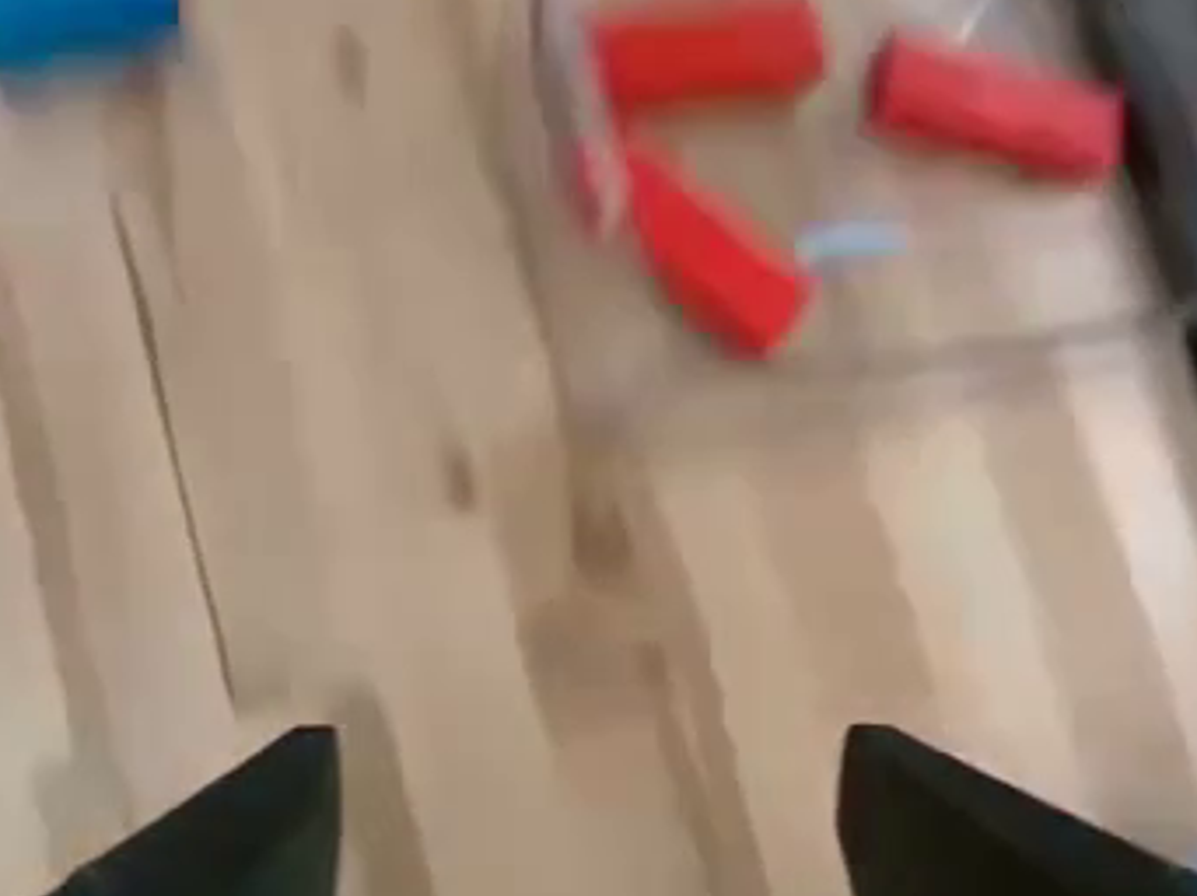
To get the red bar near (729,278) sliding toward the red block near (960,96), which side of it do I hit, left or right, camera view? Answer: left
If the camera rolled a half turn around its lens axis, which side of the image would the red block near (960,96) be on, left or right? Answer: left
